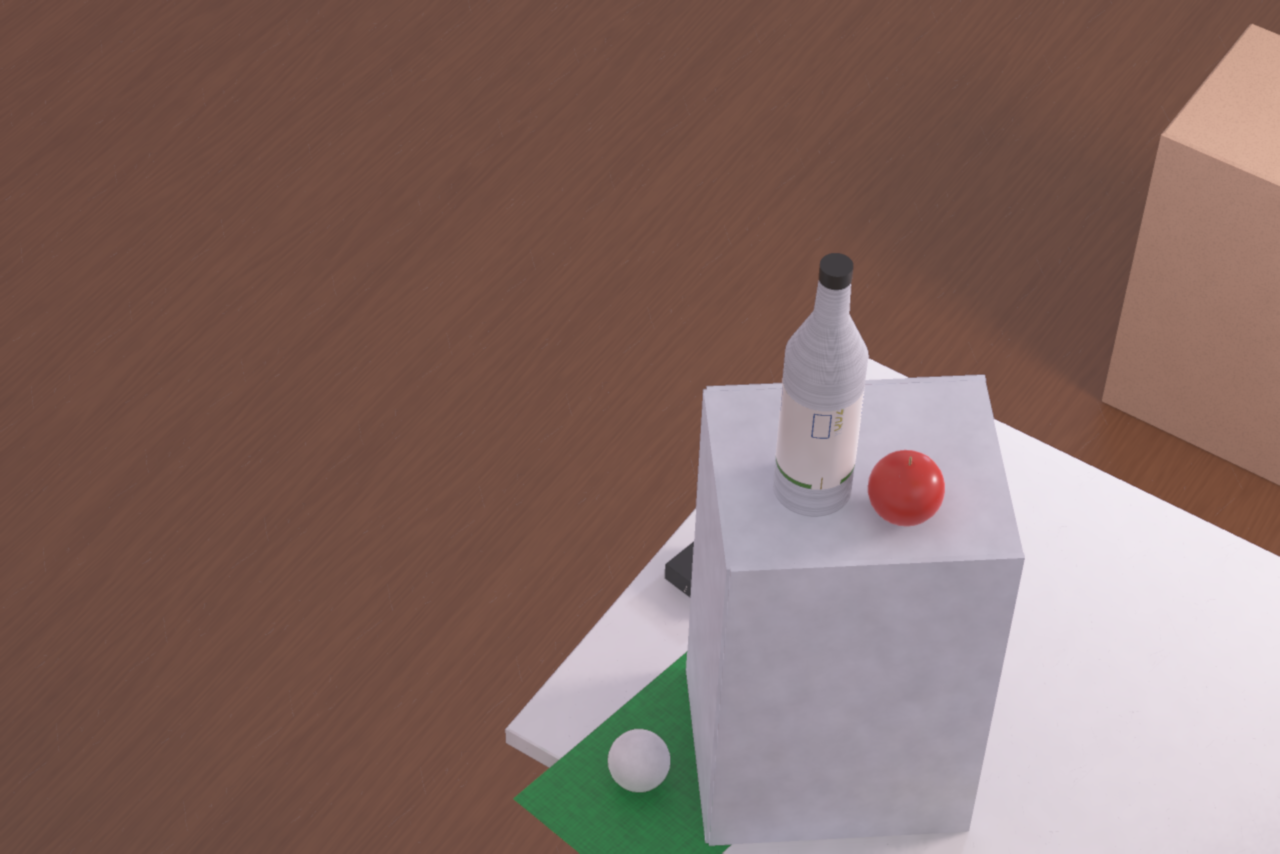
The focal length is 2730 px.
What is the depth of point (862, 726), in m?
2.768
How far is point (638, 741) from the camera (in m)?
2.916
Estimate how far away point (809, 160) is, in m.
4.903
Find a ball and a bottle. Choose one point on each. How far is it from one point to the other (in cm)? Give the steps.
Ball: at (639, 760), depth ~ 290.7 cm
Bottle: at (821, 400), depth ~ 248.9 cm
Gap across the image ~ 41.3 cm
Depth gap = 290.7 - 248.9 = 41.8 cm
Distance = sqrt(gap across the image**2 + depth gap**2) = sqrt(41.3**2 + 41.8**2) = 58.8 cm
